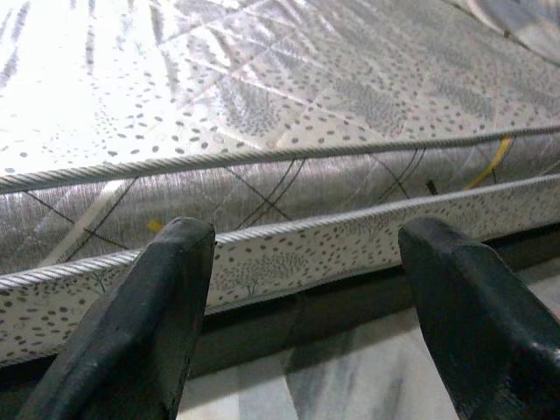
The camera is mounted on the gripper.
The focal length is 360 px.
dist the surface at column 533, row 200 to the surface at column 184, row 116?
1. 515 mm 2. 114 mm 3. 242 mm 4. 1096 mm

1

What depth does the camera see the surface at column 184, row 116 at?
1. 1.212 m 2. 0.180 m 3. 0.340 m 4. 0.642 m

3

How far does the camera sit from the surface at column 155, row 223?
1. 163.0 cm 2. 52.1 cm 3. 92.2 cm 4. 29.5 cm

4

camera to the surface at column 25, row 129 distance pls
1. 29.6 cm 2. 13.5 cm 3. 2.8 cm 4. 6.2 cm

1

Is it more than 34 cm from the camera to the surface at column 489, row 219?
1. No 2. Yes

2

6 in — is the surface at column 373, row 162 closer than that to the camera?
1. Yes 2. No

2

